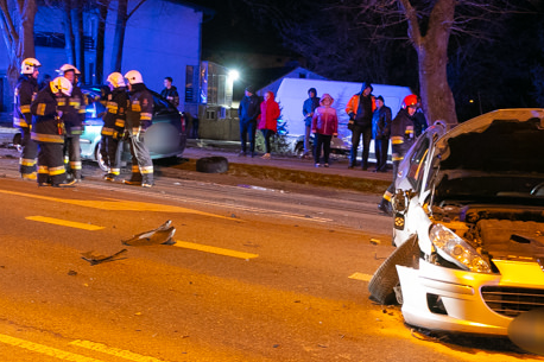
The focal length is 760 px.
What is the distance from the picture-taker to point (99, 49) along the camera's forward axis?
3534cm

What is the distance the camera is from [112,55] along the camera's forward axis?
32629 mm

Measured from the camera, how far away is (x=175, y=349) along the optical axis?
529cm

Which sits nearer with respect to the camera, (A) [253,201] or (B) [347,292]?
(B) [347,292]

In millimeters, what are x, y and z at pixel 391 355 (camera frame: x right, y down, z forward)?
(838, 1227, 5334)

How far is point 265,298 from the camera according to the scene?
6739mm

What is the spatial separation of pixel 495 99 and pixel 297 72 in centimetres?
2135

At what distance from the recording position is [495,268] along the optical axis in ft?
16.7

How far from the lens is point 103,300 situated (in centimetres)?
649

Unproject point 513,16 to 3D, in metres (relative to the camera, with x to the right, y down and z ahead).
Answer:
(13.57, -9.27, 42.95)

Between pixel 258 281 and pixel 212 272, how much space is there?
0.58 m

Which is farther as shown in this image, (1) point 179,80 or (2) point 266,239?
(1) point 179,80

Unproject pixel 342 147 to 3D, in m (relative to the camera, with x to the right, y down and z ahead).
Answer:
(2.17, -1.02, 23.43)

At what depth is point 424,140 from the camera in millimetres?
7714

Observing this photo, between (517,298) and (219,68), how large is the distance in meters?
31.9

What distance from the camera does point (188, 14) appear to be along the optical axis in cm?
4017

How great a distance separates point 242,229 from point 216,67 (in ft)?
87.6

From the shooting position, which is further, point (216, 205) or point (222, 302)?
point (216, 205)

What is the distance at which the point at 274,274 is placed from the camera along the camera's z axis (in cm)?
763

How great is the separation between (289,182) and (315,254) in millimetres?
9093

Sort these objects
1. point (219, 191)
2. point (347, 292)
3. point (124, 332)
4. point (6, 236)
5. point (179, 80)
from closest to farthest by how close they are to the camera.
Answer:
1. point (124, 332)
2. point (347, 292)
3. point (6, 236)
4. point (219, 191)
5. point (179, 80)

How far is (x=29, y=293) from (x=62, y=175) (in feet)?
22.3

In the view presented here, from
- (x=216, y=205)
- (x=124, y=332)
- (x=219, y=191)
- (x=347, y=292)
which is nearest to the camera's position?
(x=124, y=332)
